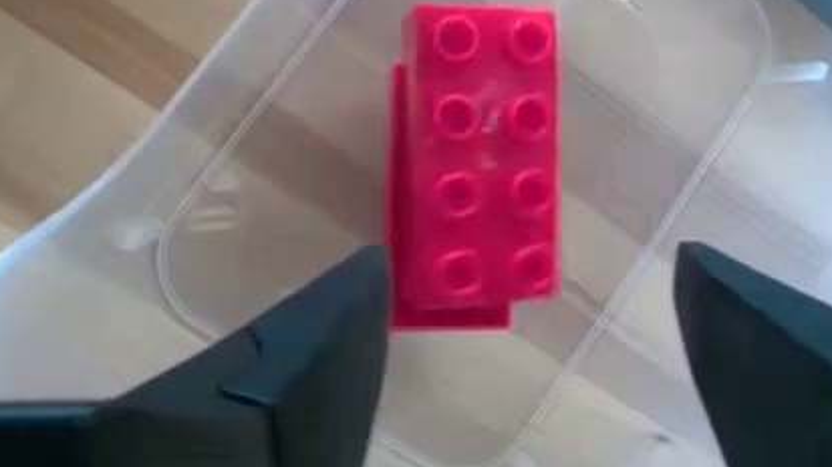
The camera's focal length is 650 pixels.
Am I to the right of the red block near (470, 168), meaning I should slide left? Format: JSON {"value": true}
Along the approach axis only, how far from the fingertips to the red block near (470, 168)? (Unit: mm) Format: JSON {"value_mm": 18}
